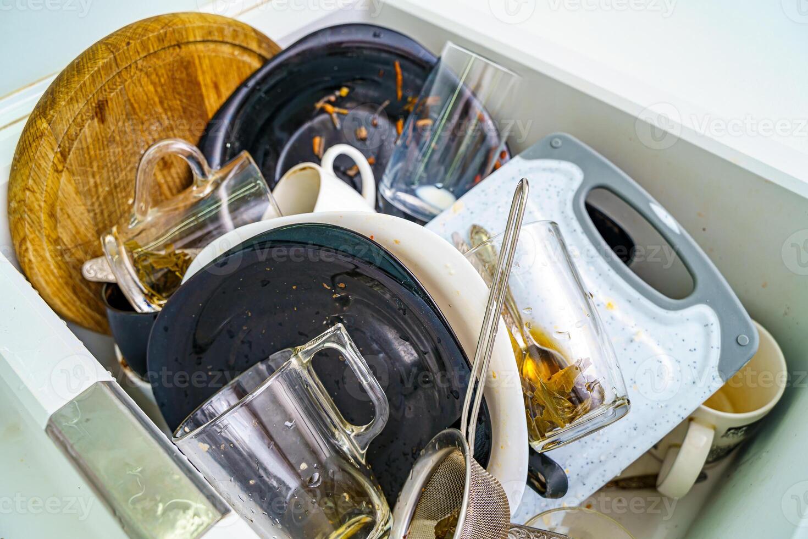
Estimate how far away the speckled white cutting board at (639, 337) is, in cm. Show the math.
Endpoints: (515, 156), (612, 478)
True size: about 30.1 cm
Size in pixels = sqrt((612 - 515)^2 + (478 - 156)^2) = 336 px
Focal length: about 600 px
Distance from the camera = focal length * true size / size in pixels = 600 * 30.1 / 336 = 53.8 cm
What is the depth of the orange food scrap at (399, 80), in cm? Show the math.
Endpoints: (397, 60), (400, 100)
True size: about 4.6 cm
Size in pixels = sqrt((400 - 397)^2 + (100 - 60)^2) = 40 px
Distance from the camera = focal length * true size / size in pixels = 600 * 4.6 / 40 = 69.0 cm
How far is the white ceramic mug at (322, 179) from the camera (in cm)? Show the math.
Endpoints: (272, 191), (375, 191)
True size: about 9.7 cm
Size in pixels = 375 - 272 = 103 px
Distance from the camera = focal length * true size / size in pixels = 600 * 9.7 / 103 = 56.5 cm
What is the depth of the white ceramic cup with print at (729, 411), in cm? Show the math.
Endpoints: (778, 343), (659, 493)
True size: about 17.8 cm
Size in pixels = sqrt((778 - 659)^2 + (493 - 343)^2) = 191 px
Distance from the camera = focal length * true size / size in pixels = 600 * 17.8 / 191 = 55.9 cm
